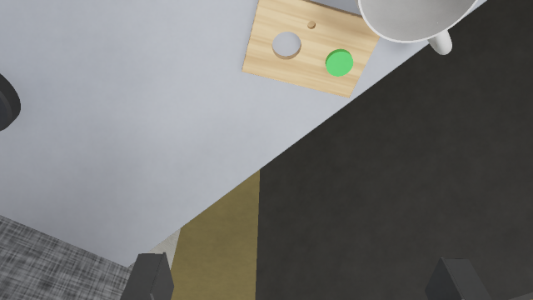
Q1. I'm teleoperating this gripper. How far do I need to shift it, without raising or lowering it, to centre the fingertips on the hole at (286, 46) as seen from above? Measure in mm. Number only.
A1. 24

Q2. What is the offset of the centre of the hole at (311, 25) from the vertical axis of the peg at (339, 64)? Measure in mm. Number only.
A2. 48

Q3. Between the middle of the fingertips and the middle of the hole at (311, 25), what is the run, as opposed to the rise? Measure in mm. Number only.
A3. 27

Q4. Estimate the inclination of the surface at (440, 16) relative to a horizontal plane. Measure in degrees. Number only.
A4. 89

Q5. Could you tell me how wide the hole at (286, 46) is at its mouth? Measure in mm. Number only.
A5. 29

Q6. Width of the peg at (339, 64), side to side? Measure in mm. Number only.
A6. 27

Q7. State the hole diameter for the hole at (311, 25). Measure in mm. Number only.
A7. 8

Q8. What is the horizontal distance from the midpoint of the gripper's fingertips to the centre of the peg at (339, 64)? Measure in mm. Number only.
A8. 70

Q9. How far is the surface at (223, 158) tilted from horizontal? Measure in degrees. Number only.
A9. 0

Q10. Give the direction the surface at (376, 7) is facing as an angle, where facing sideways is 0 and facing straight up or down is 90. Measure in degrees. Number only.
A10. 6

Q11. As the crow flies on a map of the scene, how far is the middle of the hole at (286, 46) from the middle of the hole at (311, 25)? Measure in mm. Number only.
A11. 30

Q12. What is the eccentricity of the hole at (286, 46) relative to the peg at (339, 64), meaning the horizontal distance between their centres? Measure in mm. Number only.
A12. 55

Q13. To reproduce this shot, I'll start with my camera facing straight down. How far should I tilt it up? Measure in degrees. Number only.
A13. 41

